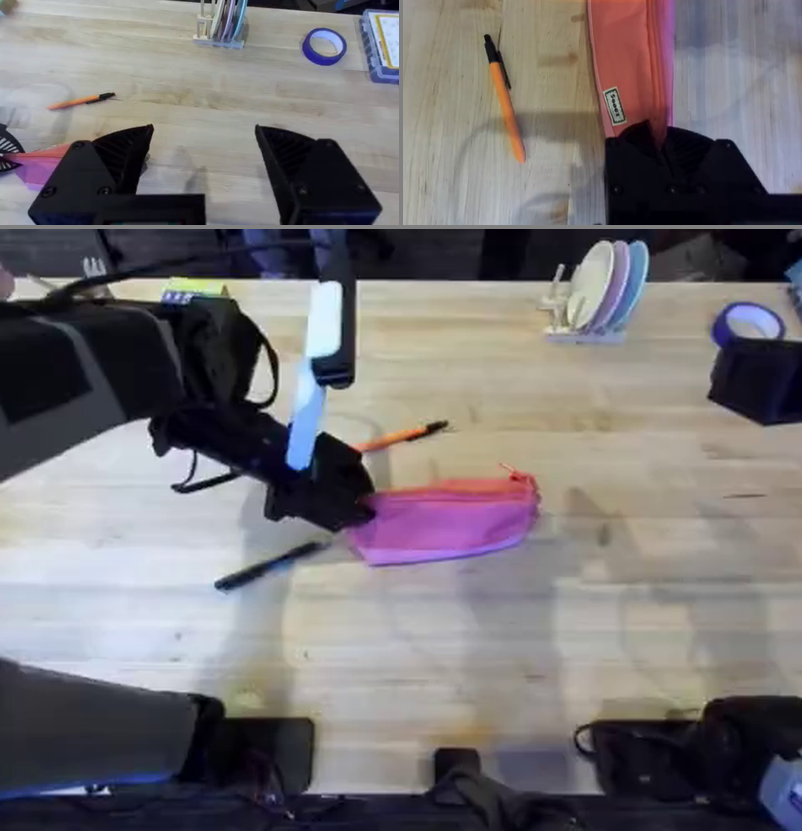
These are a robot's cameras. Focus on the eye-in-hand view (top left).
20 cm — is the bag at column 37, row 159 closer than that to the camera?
no

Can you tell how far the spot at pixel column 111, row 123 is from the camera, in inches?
19.4 in

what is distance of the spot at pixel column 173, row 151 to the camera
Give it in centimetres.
46.9 cm

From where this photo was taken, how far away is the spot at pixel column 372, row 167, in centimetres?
45.4 cm

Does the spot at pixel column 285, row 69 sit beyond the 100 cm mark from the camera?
no

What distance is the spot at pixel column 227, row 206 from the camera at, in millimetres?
428 mm

